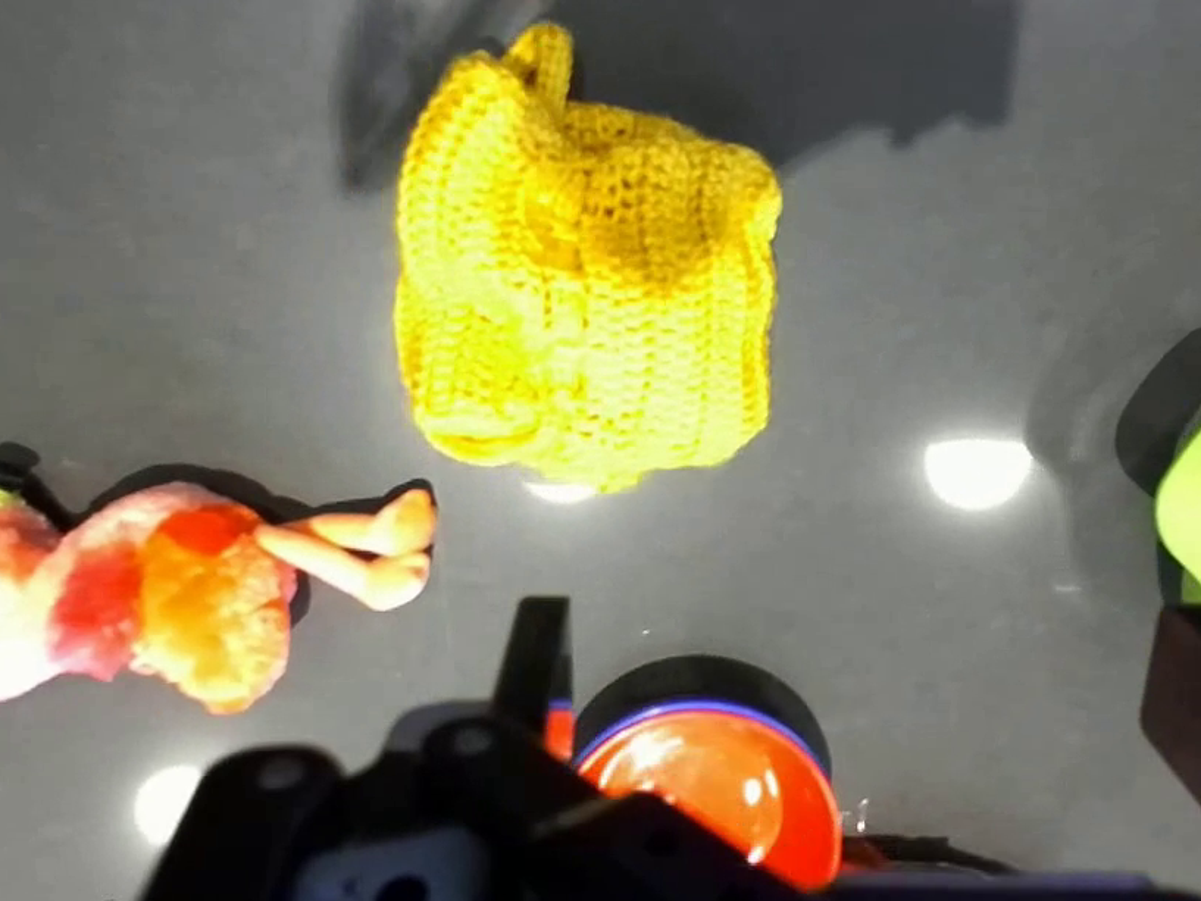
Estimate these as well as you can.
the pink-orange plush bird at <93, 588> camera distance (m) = 0.442
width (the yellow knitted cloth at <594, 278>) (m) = 0.159
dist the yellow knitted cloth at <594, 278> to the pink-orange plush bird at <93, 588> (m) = 0.241
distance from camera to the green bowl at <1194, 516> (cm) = 44.4
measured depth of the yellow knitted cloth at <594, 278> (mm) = 434
